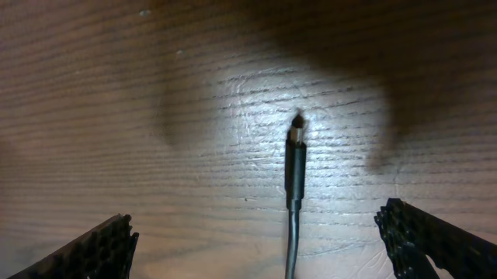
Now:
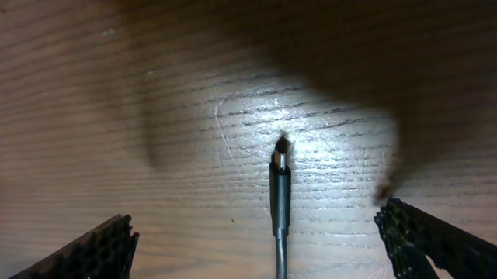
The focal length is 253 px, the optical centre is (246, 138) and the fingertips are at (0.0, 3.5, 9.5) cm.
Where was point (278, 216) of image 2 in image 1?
[293, 187]
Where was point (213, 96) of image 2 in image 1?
[237, 74]
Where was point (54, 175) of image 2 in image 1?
[77, 154]
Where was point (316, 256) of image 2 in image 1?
[324, 236]
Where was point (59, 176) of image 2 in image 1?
[81, 155]
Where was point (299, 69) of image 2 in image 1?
[317, 50]
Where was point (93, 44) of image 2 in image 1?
[129, 24]
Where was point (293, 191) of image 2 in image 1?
[306, 168]
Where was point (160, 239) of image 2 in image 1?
[173, 219]
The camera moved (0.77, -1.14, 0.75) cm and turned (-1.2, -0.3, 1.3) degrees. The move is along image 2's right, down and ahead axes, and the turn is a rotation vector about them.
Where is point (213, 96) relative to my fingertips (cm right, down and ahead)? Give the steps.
In image 1: (237, 74)
Lens distortion: small
Corrected for the turn = (237, 74) rotated by (1.2, 0.3, -1.3) degrees = (237, 69)
Shift in y = 69 − 96 = -27 px
Pixels from centre = 69 − 138 = -69 px
Depth = (focal length × move down − pixels from centre × move ahead) ÷ shift = (253 × (-1.14) − (-69) × 0.75) ÷ (-27) = (-288.42 − (-51.75)) ÷ (-27) = -236.67 ÷ (-27) = 8.8 cm
Right of the camera = (x − centre x) × depth ÷ focal length = (213 − 246) × 8.8 ÷ 253 = -1.1 cm
Down from the camera = (y − centre y) × depth ÷ focal length = (96 − 138) × 8.8 ÷ 253 = -1.5 cm
Offset = (right, down, depth) − fingertips = (-1.1, -1.5, 8.8) − (0.0, 3.5, 9.5) = (-1.1, -5.0, -0.7) cm
Between the fingers? no
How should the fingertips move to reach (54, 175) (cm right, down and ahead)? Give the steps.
In image 1: (77, 154)
Lens distortion: small
Corrected for the turn = (77, 154) rotated by (1.2, 0.3, -1.3) degrees = (79, 152)
Shift in x = 79 − 54 = 25 px
Pixels from centre = 79 − 246 = -167 px
Depth = (focal length × move right − pixels from centre × move ahead) ÷ shift = (253 × 0.77 − (-167) × 0.75) ÷ 25 = (194.81 − (-125.25)) ÷ 25 = 320.06 ÷ 25 = 12.8 cm
Right of the camera = (x − centre x) × depth ÷ focal length = (54 − 246) × 12.8 ÷ 253 = -9.7 cm
Down from the camera = (y − centre y) × depth ÷ focal length = (175 − 138) × 12.8 ÷ 253 = 1.9 cm
Offset = (right, down, depth) − fingertips = (-9.7, 1.9, 12.8) − (0.0, 3.5, 9.5) = (-9.7, -1.6, 3.3) cm
Between the fingers? no
